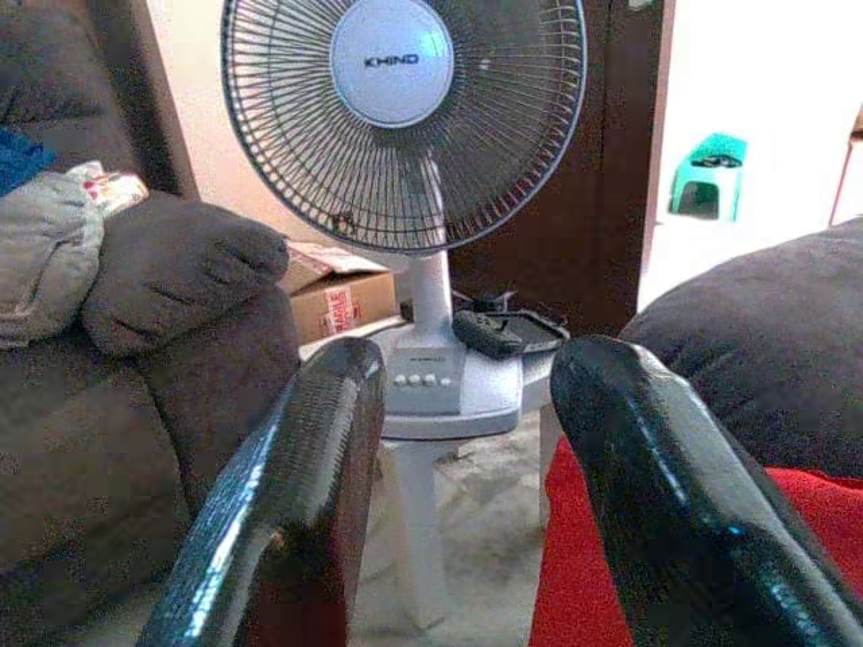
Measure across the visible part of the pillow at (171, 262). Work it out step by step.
True span ≈ 25.1 cm
Endpoints: (81, 315), (245, 220)
Apparent span = sqrt((245 - 81)^2 + (315 - 220)^2) = 190 px
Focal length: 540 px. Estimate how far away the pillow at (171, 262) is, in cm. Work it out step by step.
Distance = focal length * true span / apparent span = 540 * 25.1 / 190 = 71.3 cm
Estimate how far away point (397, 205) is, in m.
0.57
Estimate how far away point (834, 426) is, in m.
0.33
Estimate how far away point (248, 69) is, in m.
0.52
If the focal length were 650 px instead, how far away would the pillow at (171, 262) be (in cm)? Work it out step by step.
Distance = focal length * true span / apparent span = 650 * 25.1 / 190 = 85.9 cm
